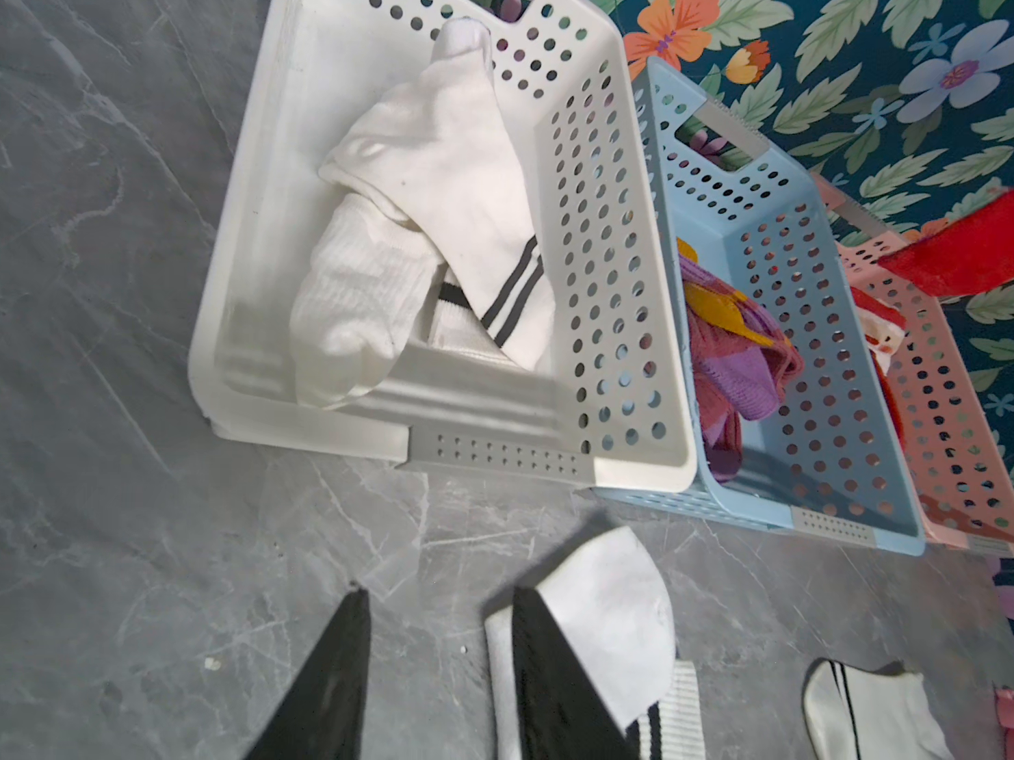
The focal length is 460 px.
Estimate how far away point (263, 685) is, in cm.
17.5
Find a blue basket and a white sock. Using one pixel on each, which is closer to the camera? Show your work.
Blue basket: pixel (824, 481), depth ≈ 33.7 cm
White sock: pixel (369, 279), depth ≈ 21.7 cm
Depths: 21.7 < 33.7
Answer: white sock
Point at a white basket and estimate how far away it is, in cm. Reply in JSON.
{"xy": [359, 9], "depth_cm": 29.5}
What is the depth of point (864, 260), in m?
0.508
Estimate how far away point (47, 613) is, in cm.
15.4
